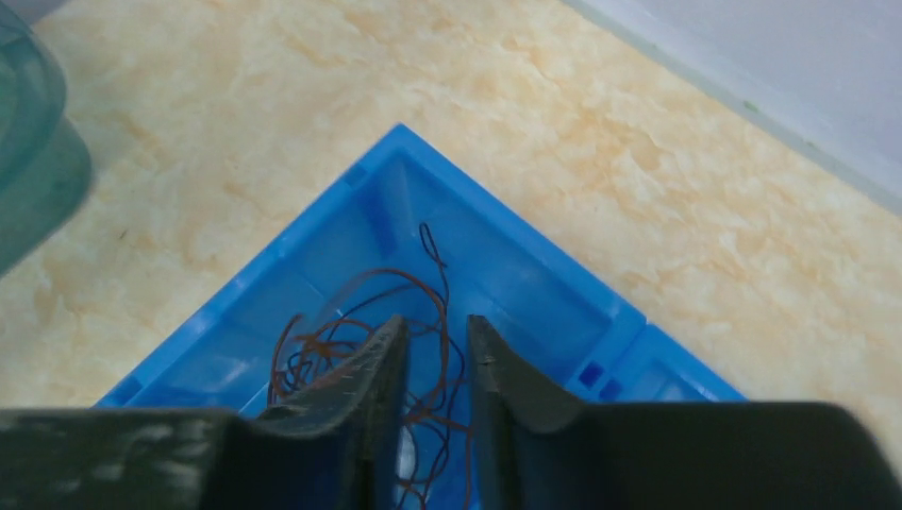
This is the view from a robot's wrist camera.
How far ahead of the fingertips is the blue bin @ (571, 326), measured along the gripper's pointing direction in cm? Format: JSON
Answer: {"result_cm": 4.3}
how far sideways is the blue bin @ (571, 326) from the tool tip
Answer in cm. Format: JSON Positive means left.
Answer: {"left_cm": -6.5}
